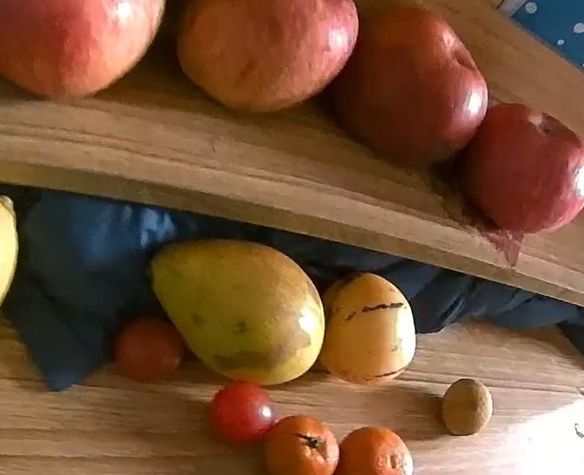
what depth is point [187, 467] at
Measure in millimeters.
190mm.
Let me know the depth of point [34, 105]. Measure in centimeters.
17.4cm.
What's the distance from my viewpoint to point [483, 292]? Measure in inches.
10.9in.
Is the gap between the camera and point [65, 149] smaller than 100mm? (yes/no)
No.
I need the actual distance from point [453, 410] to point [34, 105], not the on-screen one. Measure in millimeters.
230mm.
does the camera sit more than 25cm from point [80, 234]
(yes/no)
No.
